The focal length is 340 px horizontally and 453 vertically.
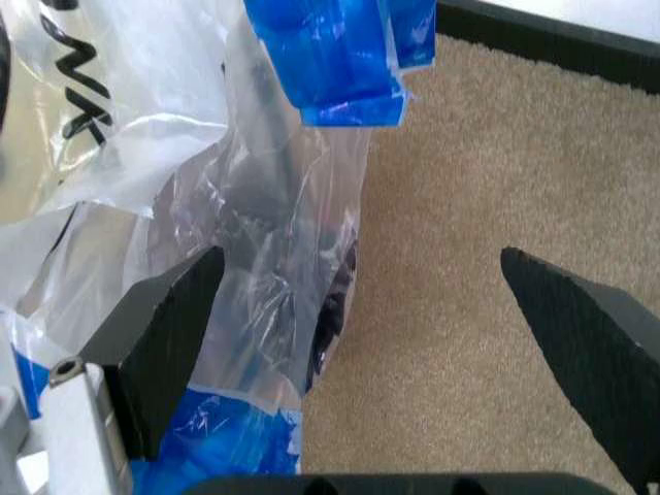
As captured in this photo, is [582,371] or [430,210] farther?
[430,210]

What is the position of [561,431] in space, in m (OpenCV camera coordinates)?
(0.251, 0.145, 0.351)

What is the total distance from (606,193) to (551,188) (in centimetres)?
5.6

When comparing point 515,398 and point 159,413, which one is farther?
point 515,398

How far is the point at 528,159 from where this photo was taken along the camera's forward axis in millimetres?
394

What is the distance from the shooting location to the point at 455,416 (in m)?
0.376

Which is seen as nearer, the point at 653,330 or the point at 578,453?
the point at 653,330

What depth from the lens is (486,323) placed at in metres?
0.382

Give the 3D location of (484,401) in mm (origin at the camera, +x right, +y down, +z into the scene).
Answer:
(177, 127, 371)

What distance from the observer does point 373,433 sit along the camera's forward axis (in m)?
0.393

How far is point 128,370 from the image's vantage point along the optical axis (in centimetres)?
6.6

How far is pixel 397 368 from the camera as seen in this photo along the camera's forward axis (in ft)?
1.304

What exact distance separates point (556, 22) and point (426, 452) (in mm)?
380

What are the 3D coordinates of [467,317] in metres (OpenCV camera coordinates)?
(0.165, 0.059, 0.387)

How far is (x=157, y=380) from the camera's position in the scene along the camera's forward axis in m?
0.077

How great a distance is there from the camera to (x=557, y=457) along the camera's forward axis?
349 mm

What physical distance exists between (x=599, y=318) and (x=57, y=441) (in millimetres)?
117

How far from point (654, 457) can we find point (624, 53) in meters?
0.417

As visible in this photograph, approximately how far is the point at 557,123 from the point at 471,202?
12.0cm

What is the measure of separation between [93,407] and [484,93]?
462 millimetres

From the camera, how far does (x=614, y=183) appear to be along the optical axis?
37.0 cm
